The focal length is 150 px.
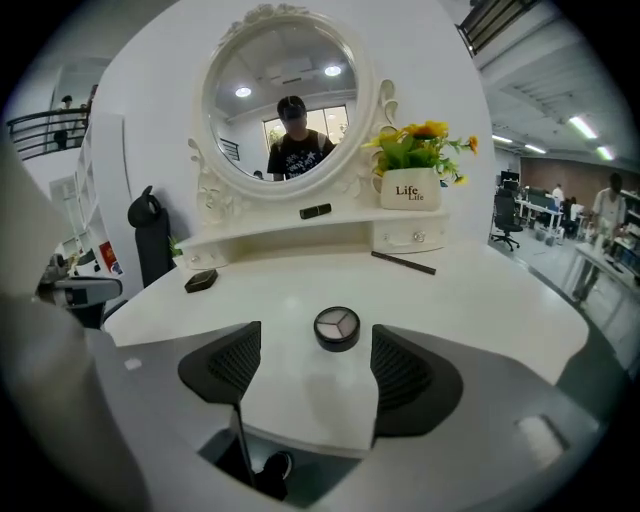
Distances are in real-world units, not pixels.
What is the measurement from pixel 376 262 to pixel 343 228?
152 millimetres

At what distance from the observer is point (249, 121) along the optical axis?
113.01 inches

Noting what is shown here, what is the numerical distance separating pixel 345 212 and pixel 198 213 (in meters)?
0.495

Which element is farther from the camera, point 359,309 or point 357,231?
point 357,231

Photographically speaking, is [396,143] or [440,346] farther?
[396,143]

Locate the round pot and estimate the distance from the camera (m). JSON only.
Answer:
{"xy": [338, 327], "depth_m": 0.142}

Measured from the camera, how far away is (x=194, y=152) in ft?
1.136

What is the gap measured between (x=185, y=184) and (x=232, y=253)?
0.422 metres

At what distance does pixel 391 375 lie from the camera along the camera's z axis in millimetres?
62

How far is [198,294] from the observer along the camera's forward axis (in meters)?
0.268

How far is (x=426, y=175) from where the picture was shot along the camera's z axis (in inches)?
8.46

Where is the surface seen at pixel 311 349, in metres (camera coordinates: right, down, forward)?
(-0.007, 0.104, 0.145)

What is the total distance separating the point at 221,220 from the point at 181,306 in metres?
0.299

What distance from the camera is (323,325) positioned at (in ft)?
0.485

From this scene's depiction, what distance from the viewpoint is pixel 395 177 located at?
248mm

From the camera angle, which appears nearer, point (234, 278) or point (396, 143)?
point (396, 143)

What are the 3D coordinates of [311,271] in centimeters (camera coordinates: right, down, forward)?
(-1.3, 3.7, 29.4)

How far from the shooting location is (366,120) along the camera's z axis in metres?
0.279

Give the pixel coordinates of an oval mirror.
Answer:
[284, 105]
